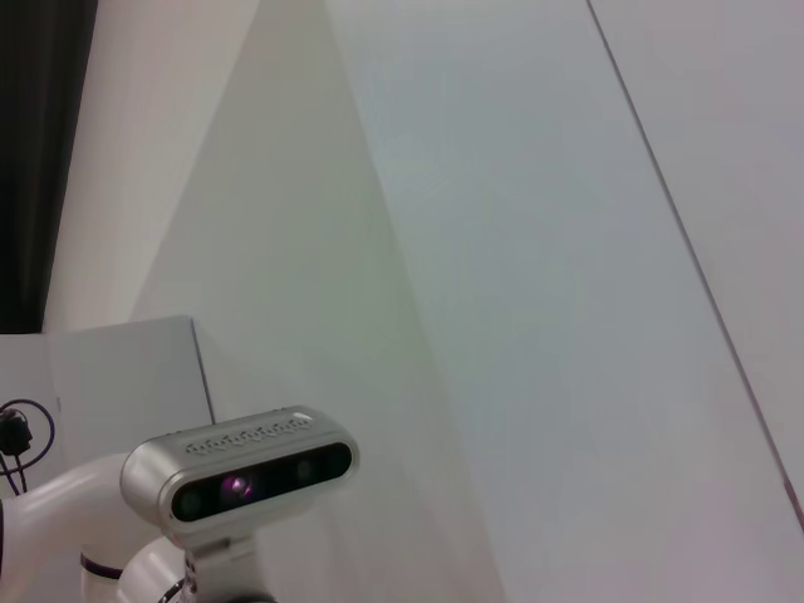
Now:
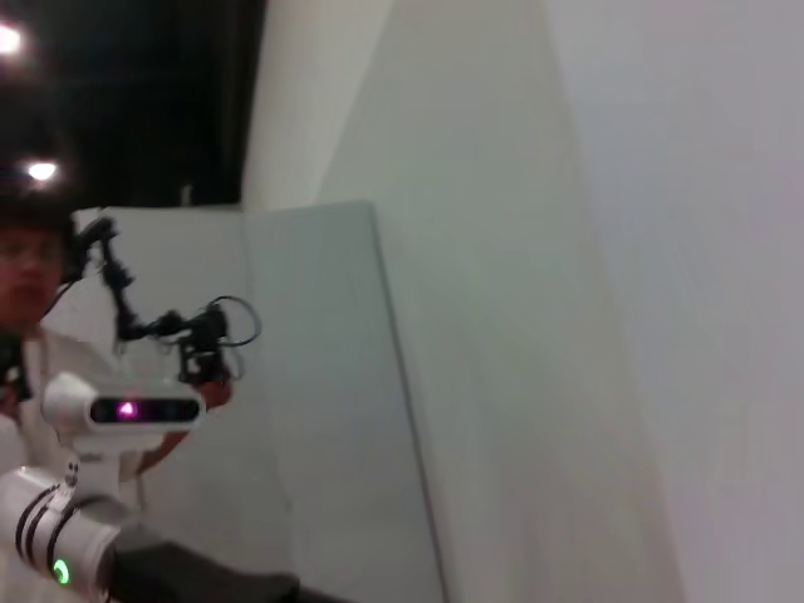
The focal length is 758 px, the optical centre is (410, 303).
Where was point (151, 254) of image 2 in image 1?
out of view
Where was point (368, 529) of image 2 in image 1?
out of view
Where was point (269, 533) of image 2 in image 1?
out of view
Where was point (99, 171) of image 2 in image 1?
out of view
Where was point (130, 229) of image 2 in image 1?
out of view
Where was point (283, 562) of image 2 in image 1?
out of view
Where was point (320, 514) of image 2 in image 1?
out of view
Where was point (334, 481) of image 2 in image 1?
out of view
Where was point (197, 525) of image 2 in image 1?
out of view
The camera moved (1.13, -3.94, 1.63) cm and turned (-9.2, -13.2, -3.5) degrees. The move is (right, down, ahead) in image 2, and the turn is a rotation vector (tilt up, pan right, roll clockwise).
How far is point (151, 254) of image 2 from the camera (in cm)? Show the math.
Same point in image 1: out of view, so can't triangulate
Depth ≈ 208.4 cm
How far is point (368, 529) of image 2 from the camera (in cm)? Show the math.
Same point in image 1: out of view, so can't triangulate
Depth ≈ 216.8 cm
